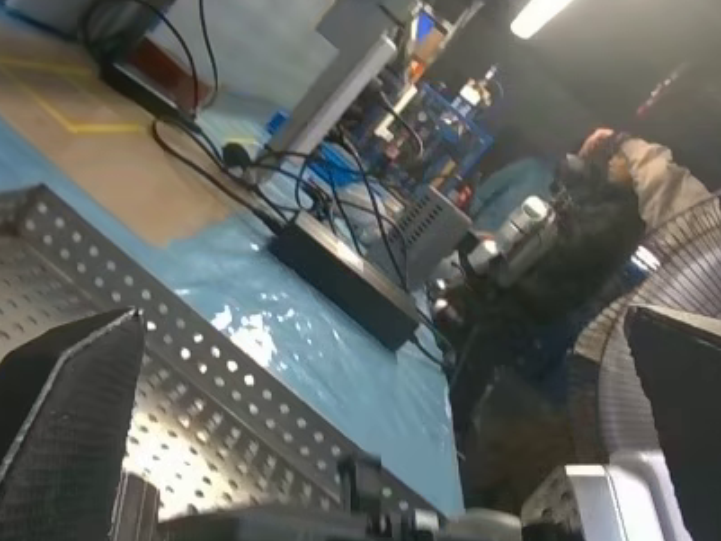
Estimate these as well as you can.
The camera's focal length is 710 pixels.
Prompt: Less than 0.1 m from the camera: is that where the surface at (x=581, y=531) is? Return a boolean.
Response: false

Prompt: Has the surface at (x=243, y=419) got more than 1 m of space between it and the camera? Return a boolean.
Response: false

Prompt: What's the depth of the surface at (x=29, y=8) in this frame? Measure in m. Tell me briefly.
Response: The camera sees the surface at (x=29, y=8) at a depth of 0.854 m.

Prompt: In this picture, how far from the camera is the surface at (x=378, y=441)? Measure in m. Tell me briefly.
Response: The distance between the lens and the surface at (x=378, y=441) is 0.554 m.

